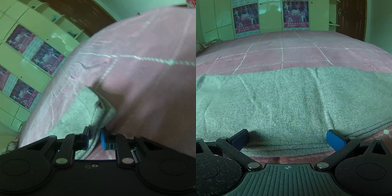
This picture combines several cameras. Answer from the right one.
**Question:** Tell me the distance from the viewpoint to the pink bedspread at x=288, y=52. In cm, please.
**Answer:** That's 43.5 cm.

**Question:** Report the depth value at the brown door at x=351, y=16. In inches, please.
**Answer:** About 77.1 in.

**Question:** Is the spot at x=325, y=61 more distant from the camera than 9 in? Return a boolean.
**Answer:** true

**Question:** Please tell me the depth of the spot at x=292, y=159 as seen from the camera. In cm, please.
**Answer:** 12.1 cm, roughly.

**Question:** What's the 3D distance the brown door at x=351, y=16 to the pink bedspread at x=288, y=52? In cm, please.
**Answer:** Around 262.0 cm, point to point.

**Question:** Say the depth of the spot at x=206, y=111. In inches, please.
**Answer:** 6.8 in from the camera.

